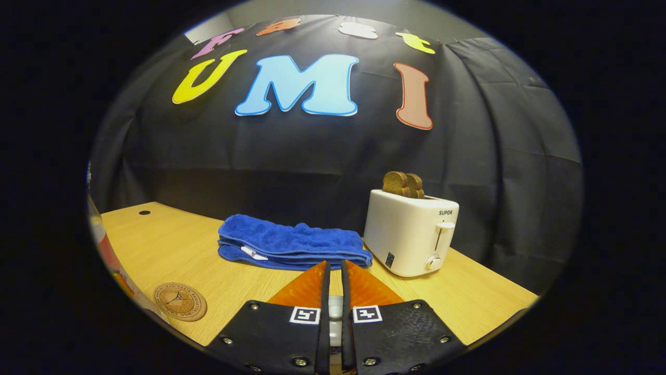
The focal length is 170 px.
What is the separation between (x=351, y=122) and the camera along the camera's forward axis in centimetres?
42.5

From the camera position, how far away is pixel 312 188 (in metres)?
0.437

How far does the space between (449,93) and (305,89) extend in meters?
0.593

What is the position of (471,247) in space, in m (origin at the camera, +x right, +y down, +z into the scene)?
(0.477, 0.220, 0.404)

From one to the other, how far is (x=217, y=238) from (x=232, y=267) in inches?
5.26

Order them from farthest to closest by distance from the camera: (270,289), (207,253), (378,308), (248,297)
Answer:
(207,253) > (270,289) > (248,297) > (378,308)

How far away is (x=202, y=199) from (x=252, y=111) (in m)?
0.340

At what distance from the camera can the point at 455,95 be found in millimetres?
448

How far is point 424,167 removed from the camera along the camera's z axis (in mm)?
474

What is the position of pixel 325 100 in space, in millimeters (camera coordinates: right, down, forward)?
(-25, -291, 403)

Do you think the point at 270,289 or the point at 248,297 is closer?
the point at 248,297

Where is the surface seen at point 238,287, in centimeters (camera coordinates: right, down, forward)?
(-14.0, 15.8, 17.6)

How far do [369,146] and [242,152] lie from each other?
0.354 metres

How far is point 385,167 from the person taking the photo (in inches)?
18.04

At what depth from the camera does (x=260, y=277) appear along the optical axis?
8.51 inches

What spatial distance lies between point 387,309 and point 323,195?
392mm

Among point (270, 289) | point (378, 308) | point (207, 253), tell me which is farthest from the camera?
point (207, 253)

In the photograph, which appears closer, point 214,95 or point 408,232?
point 408,232

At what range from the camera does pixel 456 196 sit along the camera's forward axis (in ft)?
1.510

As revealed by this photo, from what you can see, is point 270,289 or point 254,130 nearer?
point 270,289

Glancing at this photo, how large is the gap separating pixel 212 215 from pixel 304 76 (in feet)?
1.870

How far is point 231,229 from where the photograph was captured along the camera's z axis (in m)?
0.305

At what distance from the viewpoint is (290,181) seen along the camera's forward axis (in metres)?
0.426
